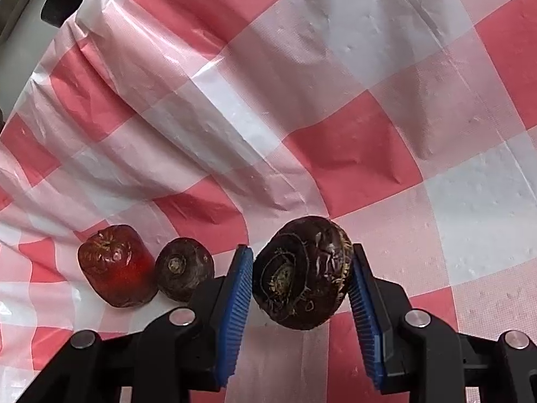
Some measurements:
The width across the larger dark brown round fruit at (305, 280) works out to 3 centimeters.
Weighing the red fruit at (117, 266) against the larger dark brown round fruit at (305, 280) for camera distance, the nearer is the larger dark brown round fruit.
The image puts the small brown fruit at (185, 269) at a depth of 19 centimeters.
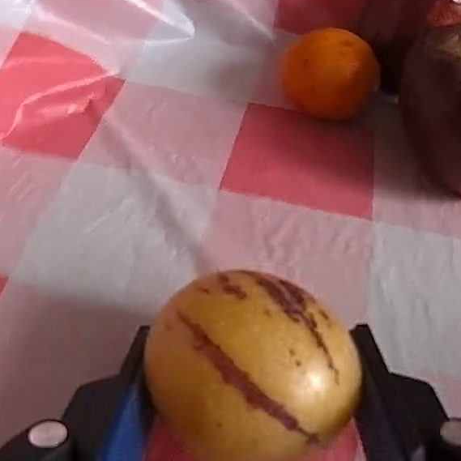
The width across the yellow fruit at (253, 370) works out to 4 centimeters.
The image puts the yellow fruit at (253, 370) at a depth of 9 centimeters.
